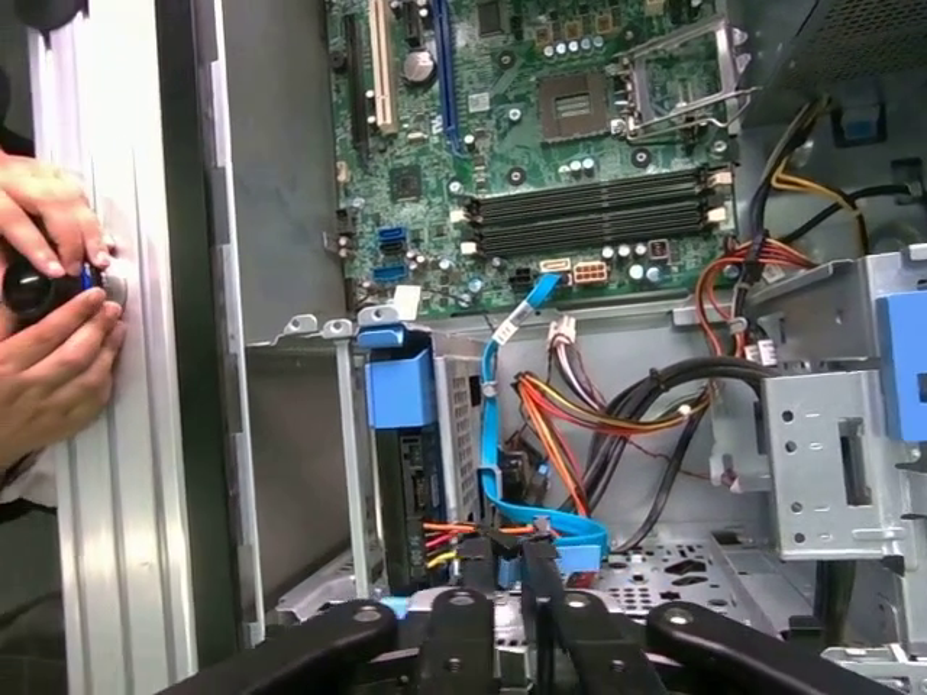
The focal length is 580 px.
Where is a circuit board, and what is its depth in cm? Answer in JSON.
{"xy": [497, 122], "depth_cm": 35.9}
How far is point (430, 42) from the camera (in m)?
0.366
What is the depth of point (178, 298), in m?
0.228
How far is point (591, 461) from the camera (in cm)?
29.9
